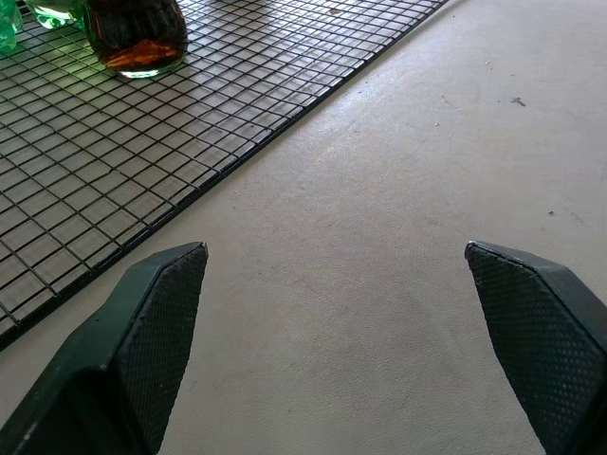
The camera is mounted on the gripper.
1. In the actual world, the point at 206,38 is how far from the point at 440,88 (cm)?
~21.1 cm
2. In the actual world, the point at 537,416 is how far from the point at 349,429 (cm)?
~7.4 cm
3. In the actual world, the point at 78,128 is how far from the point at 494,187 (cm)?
~25.9 cm
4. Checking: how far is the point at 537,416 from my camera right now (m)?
Approximately 0.072 m.
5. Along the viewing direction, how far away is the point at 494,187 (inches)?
Roughly 8.2 in.
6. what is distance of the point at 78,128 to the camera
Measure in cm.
Roughly 24.1 cm.
